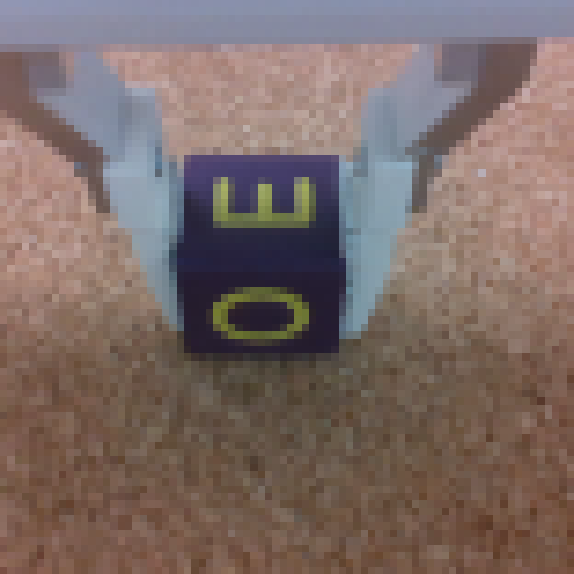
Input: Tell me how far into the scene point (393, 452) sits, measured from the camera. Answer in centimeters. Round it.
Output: I'd estimate 17 cm.
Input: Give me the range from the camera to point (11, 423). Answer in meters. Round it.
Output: Depth: 0.17 m.
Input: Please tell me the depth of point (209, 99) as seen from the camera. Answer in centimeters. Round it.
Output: That's 25 cm.
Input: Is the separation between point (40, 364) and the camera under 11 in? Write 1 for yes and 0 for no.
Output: 1
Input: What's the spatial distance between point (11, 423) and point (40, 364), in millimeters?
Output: Best guess: 16 mm.
